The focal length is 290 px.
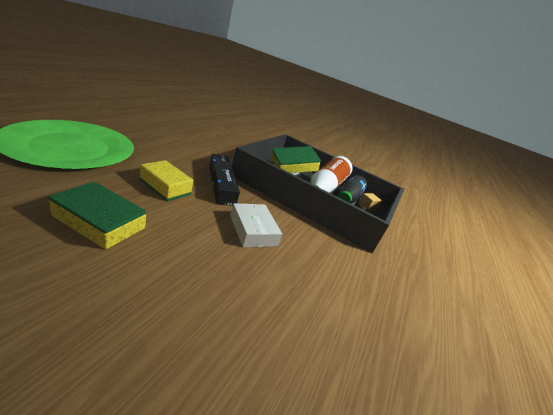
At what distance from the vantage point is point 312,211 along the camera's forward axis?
0.639 meters

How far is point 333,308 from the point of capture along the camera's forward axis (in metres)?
0.442

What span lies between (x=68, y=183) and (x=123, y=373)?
374mm

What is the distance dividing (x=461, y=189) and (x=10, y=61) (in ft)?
5.693

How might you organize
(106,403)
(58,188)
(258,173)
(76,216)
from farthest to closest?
1. (258,173)
2. (58,188)
3. (76,216)
4. (106,403)

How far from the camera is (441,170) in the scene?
1.406m

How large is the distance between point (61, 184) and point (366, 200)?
26.14 inches

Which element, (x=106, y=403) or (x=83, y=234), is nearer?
(x=106, y=403)

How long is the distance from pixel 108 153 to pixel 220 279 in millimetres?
415

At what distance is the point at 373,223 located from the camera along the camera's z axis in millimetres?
581

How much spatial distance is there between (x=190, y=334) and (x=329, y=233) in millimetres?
366

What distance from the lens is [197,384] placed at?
0.299m

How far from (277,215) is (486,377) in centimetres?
43.0

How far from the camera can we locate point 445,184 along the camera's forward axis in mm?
1217

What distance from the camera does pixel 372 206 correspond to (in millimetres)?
758

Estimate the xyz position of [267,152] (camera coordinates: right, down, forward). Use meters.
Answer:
(-0.025, -0.156, 0.823)

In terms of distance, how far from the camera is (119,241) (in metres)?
0.430

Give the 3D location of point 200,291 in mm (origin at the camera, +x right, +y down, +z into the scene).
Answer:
(-104, 116, 399)

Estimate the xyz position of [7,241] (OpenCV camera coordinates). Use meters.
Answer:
(-0.351, 0.045, 0.378)

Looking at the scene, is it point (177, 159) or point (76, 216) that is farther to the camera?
point (177, 159)

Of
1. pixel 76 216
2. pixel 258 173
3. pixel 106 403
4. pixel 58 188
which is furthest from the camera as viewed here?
pixel 258 173

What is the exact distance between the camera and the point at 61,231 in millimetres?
417

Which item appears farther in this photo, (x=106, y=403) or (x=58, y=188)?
(x=58, y=188)
